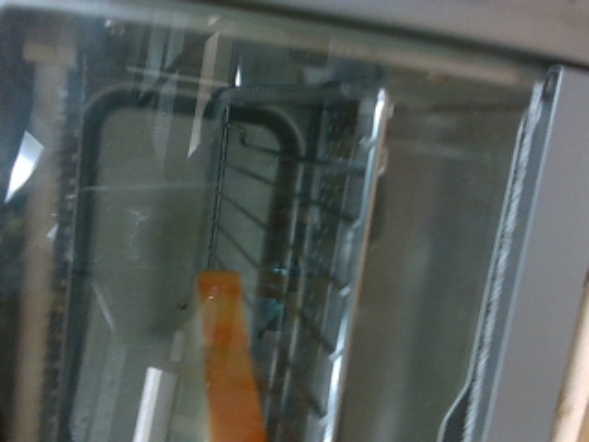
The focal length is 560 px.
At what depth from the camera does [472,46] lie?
5.44 inches

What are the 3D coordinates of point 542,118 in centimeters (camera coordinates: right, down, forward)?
(6.5, -2.8, 15.5)

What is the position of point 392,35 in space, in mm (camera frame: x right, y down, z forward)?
(21, -44, 134)

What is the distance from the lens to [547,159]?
0.156 m

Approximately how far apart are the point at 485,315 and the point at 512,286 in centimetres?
1.2

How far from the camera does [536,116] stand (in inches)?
6.13

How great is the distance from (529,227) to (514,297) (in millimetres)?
20

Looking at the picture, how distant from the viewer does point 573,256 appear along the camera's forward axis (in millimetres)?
158

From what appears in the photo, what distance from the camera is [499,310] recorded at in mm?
163

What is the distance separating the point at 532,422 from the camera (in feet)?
0.534

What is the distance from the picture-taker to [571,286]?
0.520 feet

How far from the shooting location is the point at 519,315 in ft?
0.528

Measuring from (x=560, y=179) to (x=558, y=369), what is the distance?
0.053 metres

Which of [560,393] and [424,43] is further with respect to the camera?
[560,393]

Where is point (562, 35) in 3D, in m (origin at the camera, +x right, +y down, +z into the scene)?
(0.064, -0.045, 0.140)

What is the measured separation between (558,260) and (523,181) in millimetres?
24

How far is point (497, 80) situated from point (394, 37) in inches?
1.25

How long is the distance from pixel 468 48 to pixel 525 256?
0.199ft

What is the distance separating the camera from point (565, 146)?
0.506 feet
